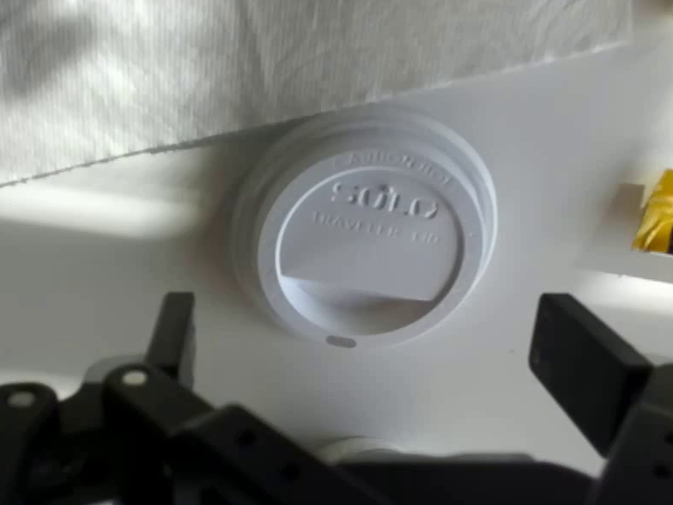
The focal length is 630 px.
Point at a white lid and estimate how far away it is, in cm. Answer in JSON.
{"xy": [366, 222], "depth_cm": 20.4}
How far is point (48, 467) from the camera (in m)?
0.102
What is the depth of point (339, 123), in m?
0.206
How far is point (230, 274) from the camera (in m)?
0.236
